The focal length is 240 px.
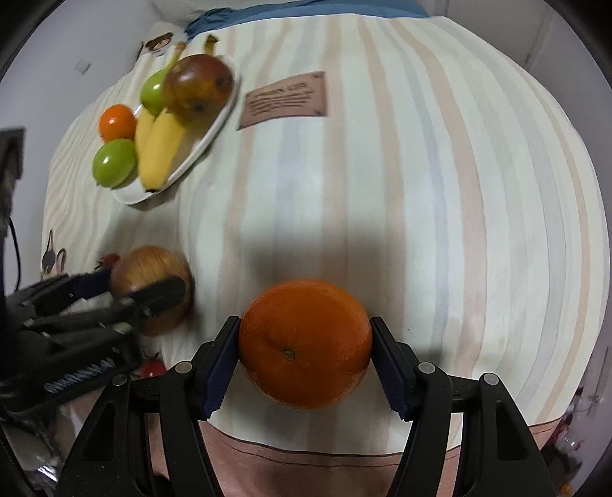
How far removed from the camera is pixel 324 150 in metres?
0.130

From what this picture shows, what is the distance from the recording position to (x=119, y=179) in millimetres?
184

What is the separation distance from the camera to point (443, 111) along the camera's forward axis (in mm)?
105

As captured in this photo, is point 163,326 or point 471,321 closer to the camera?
point 471,321

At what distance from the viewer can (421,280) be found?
108mm

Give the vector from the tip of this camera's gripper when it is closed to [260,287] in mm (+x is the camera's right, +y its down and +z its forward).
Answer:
(-26, -19, 6)

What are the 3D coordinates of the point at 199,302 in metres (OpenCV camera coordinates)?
(-0.072, 0.031, 0.150)

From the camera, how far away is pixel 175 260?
0.485 ft

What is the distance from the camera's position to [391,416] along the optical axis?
10.4 cm

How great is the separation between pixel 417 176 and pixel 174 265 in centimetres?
16.2

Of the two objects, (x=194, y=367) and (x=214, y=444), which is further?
(x=214, y=444)

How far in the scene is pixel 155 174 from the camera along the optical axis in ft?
0.499

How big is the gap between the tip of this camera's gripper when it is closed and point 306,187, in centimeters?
7.7

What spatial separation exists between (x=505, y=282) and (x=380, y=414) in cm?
9.9

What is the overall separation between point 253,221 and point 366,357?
98 millimetres

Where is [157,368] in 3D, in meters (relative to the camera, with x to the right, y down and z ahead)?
(-0.125, 0.095, 0.156)

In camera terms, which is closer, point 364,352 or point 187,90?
point 364,352

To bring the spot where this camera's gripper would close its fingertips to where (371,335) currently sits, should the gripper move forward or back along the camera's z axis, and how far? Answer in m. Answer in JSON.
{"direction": "back", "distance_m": 0.032}

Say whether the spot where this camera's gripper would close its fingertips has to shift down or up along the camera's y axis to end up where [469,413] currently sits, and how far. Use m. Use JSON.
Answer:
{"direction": "down", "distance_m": 0.020}

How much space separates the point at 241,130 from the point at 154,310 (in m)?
0.134

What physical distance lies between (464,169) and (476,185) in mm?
11

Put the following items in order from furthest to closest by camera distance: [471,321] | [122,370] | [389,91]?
[389,91] > [471,321] > [122,370]

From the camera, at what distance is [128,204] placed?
7.11 inches

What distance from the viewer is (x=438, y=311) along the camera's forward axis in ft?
0.338

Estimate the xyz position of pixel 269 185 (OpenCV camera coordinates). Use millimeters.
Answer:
(-21, -44, 138)

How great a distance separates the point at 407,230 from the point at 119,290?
0.178m

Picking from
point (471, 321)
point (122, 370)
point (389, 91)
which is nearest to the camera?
point (122, 370)
